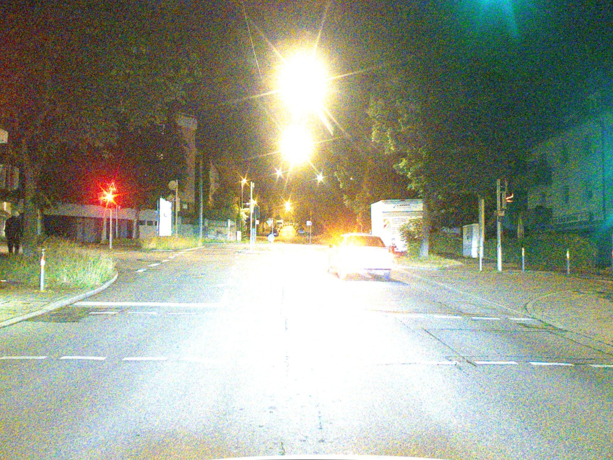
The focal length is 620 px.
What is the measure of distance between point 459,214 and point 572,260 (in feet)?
85.9

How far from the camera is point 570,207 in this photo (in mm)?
41329

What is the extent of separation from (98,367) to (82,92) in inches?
501

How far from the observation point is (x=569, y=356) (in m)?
7.84

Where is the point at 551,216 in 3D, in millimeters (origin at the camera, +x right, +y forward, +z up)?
(17321, 43861, 935)

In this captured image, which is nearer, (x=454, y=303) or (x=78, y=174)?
(x=454, y=303)

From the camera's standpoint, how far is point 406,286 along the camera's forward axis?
17588 millimetres

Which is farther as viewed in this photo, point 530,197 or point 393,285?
point 530,197

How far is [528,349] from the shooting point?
8.26 metres

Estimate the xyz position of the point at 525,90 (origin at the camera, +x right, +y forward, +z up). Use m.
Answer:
(9.44, 26.70, 5.74)

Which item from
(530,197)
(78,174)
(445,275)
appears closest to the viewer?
(445,275)

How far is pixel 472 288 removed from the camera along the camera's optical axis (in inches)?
674

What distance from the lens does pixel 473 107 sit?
81.9 feet

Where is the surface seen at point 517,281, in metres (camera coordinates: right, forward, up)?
(6.36, 18.74, -1.47)

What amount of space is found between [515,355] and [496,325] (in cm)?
278

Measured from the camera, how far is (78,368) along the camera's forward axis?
22.5ft

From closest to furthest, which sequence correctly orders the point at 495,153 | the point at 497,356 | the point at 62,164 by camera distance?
the point at 497,356 < the point at 495,153 < the point at 62,164

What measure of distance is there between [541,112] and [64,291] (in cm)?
2228

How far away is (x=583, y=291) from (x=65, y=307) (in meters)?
11.8

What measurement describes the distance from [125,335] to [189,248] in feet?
103

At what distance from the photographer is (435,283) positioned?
1880 centimetres

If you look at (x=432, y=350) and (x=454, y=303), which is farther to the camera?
(x=454, y=303)

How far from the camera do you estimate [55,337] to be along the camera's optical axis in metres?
8.83
